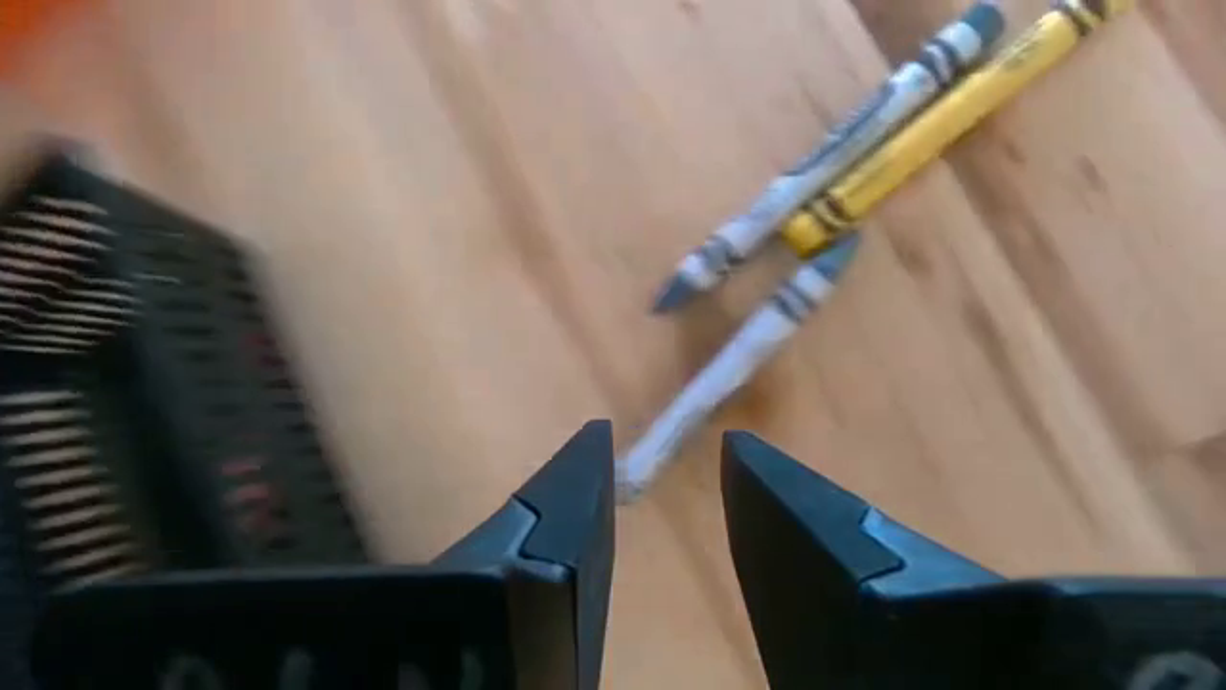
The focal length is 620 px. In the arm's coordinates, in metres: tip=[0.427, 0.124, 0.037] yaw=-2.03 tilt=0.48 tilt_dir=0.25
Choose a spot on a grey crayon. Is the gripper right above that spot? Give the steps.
Grey crayon: at (738, 365)
Going straight down, the gripper lands at: (724, 423)
Offset right in the picture ~ 0.004 m
Offset up in the picture ~ 0.014 m
Picture right, in the arm's axes = (cos(yaw), sin(yaw)) = (cos(-2.03), sin(-2.03)) = (-0.443, -0.896)
Picture up, in the arm's axes = (-sin(yaw), cos(yaw)) = (0.896, -0.443)
Move = offset right * picture right + offset up * picture up = 0.004 * (-0.443, -0.896) + 0.014 * (0.896, -0.443) = (0.011, -0.010) m
New position = tip + move = (0.427, 0.124) + (0.011, -0.010) = (0.438, 0.114) m
Distance to move = sqrt(0.011**2 + (-0.010)**2) = 0.015 m
Lined up (within 0.02 m)? 0.015 < 0.02, so yes
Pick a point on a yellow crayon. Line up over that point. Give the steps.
Yellow crayon: at (951, 115)
Going straight down, the gripper lands at: (724, 423)
Offset right in the picture ~ 0.048 m
Offset up in the picture ~ 0.067 m
Picture right, in the arm's axes = (cos(yaw), sin(yaw)) = (cos(-2.03), sin(-2.03)) = (-0.443, -0.896)
Picture up, in the arm's axes = (-sin(yaw), cos(yaw)) = (0.896, -0.443)
Move = offset right * picture right + offset up * picture up = 0.048 * (-0.443, -0.896) + 0.067 * (0.896, -0.443) = (0.039, -0.073) m
New position = tip + move = (0.427, 0.124) + (0.039, -0.073) = (0.466, 0.051) m
Distance to move = sqrt(0.039**2 + (-0.073)**2) = 0.083 m
Lined up to begin with (within 0.02 m)? 0.083 >= 0.02, so no
